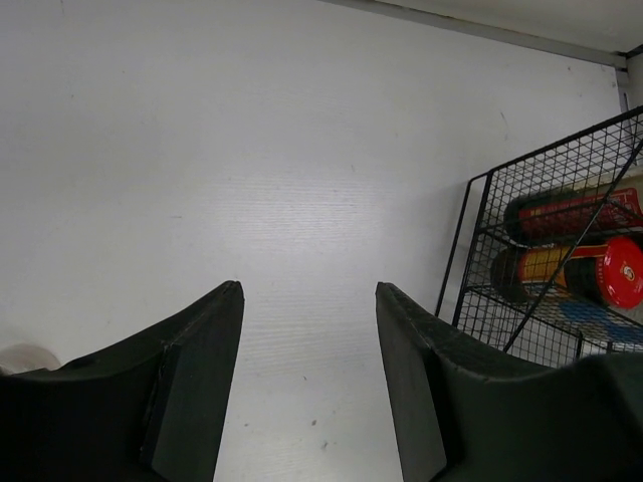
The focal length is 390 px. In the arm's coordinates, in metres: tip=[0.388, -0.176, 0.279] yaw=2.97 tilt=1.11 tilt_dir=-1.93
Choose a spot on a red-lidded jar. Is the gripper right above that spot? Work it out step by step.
Red-lidded jar: at (601, 273)
Spot straight below the gripper: (226, 308)
Offset right in the picture: about 0.300 m
Offset up in the picture: about 0.027 m
Picture right, in the arm's axes = (cos(yaw), sin(yaw)) = (cos(2.97), sin(2.97)) = (-0.985, 0.171)
Picture up, in the arm's axes = (-sin(yaw), cos(yaw)) = (-0.171, -0.985)
Move = offset right * picture right + offset up * picture up = 0.300 * (-0.985, 0.171) + 0.027 * (-0.171, -0.985) = (-0.300, 0.025) m
Goal = tip + move = (0.388, -0.176) + (-0.300, 0.025) = (0.088, -0.151) m
Length of the move = sqrt((-0.300)^2 + 0.025^2) = 0.301 m
Lined up (within 0.02 m)? 0.301 >= 0.02, so no
